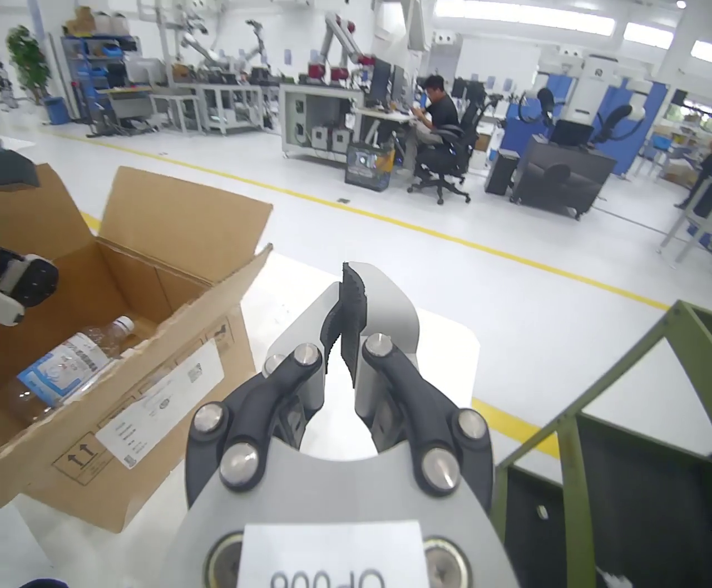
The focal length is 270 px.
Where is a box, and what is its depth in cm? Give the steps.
Pixel: (171, 258)
Edges: (124, 525), (137, 170)
Apparent span = √((137 − 124)² + (525 − 170)²) = 355 px
Actual span ≈ 45.9 cm
Distance from the camera = focal length × actual span ÷ apparent span = 270 × 45.9 ÷ 355 = 34.9 cm
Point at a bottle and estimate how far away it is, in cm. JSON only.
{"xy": [55, 376], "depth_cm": 32.8}
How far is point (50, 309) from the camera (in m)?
0.348
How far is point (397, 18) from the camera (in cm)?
481.3
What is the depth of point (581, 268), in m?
2.032
